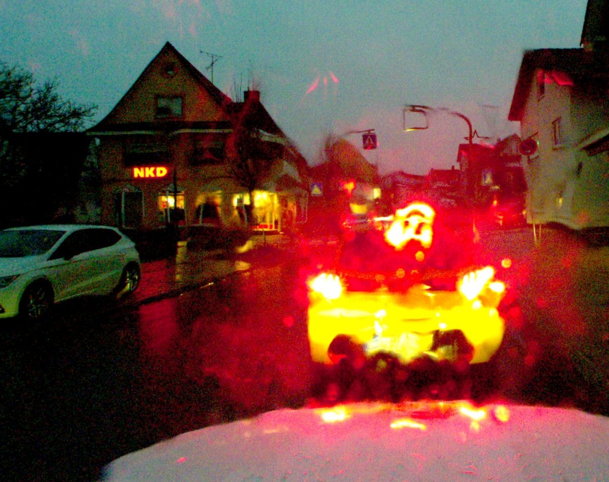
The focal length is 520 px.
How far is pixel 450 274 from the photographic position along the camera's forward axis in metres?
4.27

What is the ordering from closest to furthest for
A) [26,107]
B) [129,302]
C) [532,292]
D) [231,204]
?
[532,292], [129,302], [26,107], [231,204]

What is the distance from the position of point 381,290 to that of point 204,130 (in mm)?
33032

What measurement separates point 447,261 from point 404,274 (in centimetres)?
48

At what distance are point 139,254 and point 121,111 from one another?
28.0m

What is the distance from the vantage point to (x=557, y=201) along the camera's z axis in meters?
21.7

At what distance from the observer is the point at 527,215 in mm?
27079

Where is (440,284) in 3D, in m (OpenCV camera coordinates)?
(1.15, 0.37, 4.21)

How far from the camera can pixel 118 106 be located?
3682 cm

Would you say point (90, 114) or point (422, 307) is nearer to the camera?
point (422, 307)

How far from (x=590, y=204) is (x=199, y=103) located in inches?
1037

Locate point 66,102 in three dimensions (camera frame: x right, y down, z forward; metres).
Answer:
(-7.00, -4.22, 17.34)

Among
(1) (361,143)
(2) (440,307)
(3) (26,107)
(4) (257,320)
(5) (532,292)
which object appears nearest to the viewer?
(2) (440,307)

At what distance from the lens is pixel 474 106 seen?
20560 millimetres

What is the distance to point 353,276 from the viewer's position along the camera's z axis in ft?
14.7

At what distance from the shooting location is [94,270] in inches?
406

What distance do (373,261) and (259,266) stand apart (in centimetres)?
1240

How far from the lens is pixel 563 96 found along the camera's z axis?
2000 cm

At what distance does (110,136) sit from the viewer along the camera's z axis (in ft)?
122

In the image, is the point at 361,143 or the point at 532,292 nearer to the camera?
the point at 532,292

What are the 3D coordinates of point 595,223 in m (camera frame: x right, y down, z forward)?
(11.83, -0.66, 19.05)

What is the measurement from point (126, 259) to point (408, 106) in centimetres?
1444

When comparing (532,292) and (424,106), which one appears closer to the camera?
(532,292)
